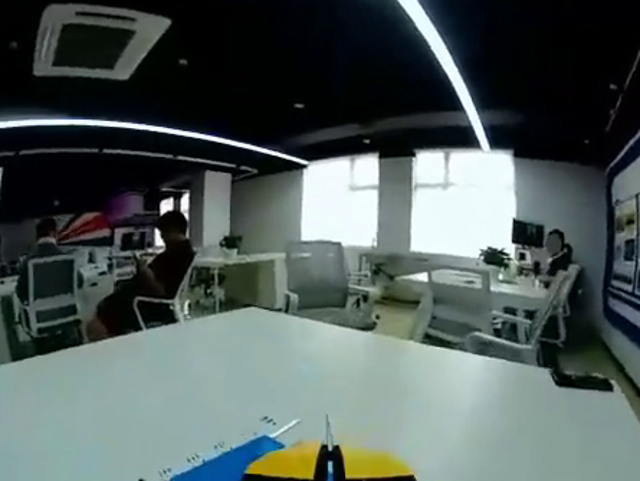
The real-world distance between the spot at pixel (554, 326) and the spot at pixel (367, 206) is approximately 3.62 m.
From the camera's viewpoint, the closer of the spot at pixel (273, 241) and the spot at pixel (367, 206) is the spot at pixel (367, 206).
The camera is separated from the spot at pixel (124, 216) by 2.60 m.
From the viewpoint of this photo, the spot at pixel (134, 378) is 0.46 m away.
